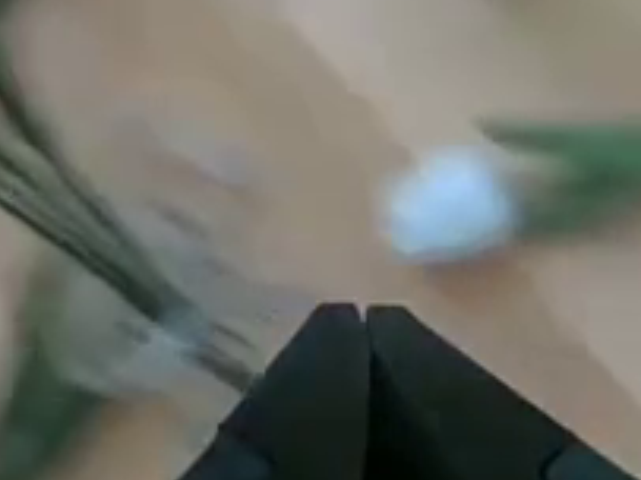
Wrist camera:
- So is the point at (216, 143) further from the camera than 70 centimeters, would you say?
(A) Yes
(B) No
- (B)
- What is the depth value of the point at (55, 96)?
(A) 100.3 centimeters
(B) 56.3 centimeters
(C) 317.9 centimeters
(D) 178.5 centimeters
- (B)
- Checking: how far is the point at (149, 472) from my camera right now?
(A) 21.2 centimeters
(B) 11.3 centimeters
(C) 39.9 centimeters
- (C)
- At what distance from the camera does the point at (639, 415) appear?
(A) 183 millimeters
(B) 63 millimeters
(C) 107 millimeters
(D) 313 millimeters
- (D)
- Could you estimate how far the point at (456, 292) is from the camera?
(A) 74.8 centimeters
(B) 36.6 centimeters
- (B)
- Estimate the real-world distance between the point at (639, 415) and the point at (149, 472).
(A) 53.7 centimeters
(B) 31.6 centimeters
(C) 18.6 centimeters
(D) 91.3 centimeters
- (C)
